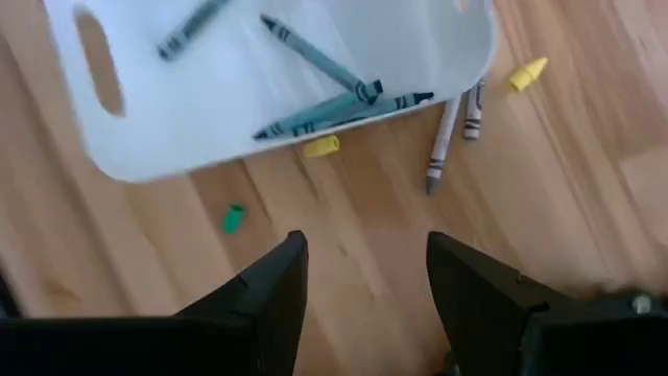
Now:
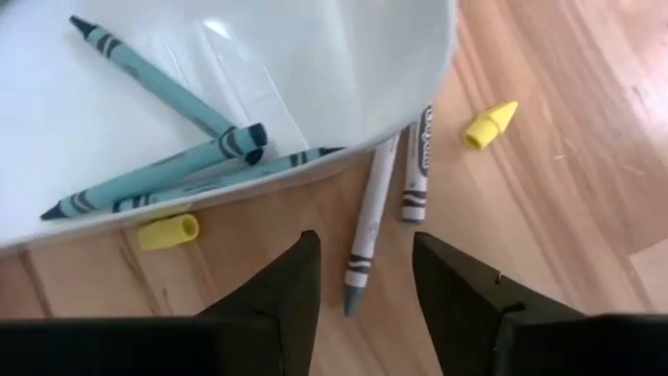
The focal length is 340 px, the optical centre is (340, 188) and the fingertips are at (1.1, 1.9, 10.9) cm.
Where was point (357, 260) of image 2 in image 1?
[434, 161]
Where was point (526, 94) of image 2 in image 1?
[555, 49]
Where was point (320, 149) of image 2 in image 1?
[414, 94]
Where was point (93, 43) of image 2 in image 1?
[275, 33]
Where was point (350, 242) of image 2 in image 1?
[430, 151]
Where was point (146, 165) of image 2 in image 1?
[312, 106]
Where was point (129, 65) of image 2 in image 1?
[297, 46]
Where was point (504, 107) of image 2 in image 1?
[537, 62]
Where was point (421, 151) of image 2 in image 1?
[478, 94]
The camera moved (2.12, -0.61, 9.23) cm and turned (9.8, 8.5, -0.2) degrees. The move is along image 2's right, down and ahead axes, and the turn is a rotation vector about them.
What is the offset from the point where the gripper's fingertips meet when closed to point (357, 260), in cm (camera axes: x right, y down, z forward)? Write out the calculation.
Same point in image 1: (434, 161)
Lens distortion: small
Without the rotation = (434, 161) rotated by (-9.8, -8.5, 0.2) degrees = (381, 220)
Disparity in y = 220 - 260 = -40 px
Pixels from centre = 220 - 188 = 32 px
Depth = (focal length × move down - pixels from centre × move ahead) / disparity = (340 × (-0.61) - 32 × 9.23) / (-40) = (-207.4 - 295.36) / (-40) = -502.76 / (-40) = 12.6 cm
Right of the camera = (x - centre x) × depth / focal length = (357 - 340) × 12.6 / 340 = 0.6 cm
Down from the camera = (y - centre y) × depth / focal length = (260 - 188) × 12.6 / 340 = 2.7 cm
Offset = (right, down, depth) - fingertips = (0.6, 2.7, 12.6) - (1.1, 1.9, 10.9) = (-0.5, 0.8, 1.7) cm
Between the fingers? maybe
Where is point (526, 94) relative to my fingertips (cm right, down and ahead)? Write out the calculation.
Same point in image 1: (555, 49)
Lens distortion: small
Without the rotation = (555, 49) rotated by (-9.8, -8.5, 0.2) degrees = (482, 121)
Disparity in x = 482 - 526 = -44 px
Pixels from centre = 482 - 340 = 142 px
Depth = (focal length × move right - pixels from centre × move ahead) / disparity = (340 × 2.12 - 142 × 9.23) / (-44) = (720.8 - 1310.66) / (-44) = -589.86 / (-44) = 13.4 cm
Right of the camera = (x - centre x) × depth / focal length = (526 - 340) × 13.4 / 340 = 7.3 cm
Down from the camera = (y - centre y) × depth / focal length = (94 - 188) × 13.4 / 340 = -3.7 cm
Offset = (right, down, depth) - fingertips = (7.3, -3.7, 13.4) - (1.1, 1.9, 10.9) = (6.2, -5.6, 2.5) cm
Between the fingers? no
